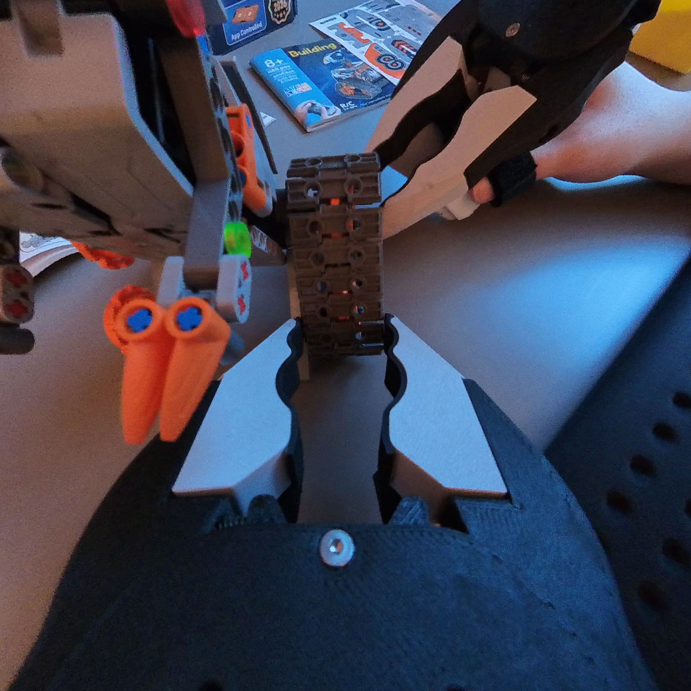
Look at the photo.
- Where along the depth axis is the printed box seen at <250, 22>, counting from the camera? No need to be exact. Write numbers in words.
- Thirty centimetres
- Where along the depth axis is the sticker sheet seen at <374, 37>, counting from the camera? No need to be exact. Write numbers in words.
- Thirty-one centimetres
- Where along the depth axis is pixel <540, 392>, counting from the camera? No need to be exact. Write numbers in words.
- Sixteen centimetres
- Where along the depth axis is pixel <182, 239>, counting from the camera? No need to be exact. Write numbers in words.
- Nine centimetres
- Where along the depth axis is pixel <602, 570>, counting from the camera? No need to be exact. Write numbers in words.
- Five centimetres
